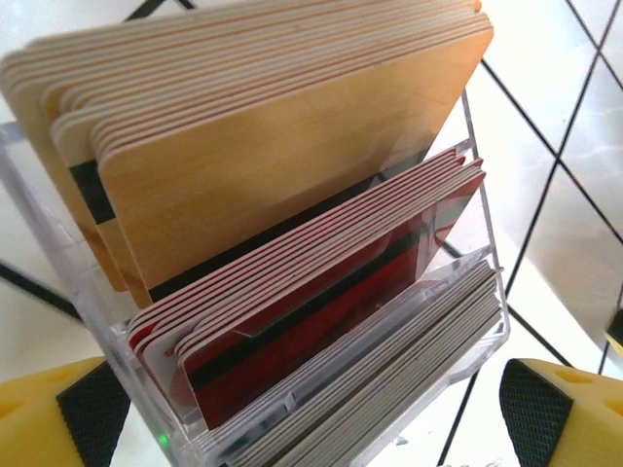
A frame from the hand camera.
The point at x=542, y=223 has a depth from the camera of 22 centimeters.
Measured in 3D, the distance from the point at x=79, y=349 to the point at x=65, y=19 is 10 centimeters.
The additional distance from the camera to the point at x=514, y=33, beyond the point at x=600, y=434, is 15 centimeters.
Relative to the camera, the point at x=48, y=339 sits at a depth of 10 centimeters.
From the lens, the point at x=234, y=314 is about 6 centimeters away.
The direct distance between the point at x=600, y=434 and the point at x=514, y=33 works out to 22 centimeters.
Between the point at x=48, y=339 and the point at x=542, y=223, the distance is 23 centimeters.
